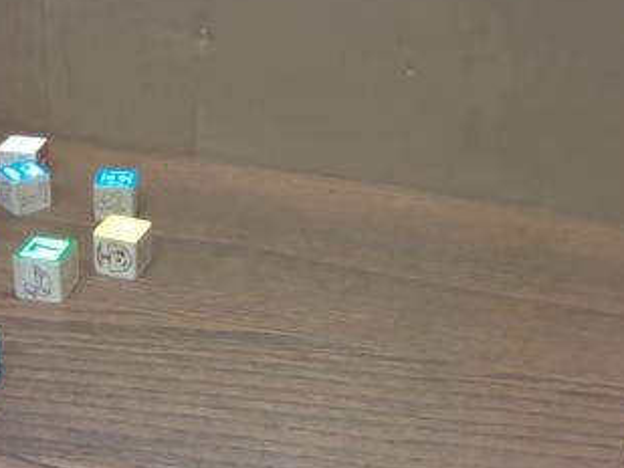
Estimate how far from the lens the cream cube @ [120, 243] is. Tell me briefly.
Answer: Its depth is about 0.433 m.
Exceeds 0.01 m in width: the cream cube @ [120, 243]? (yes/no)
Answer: yes
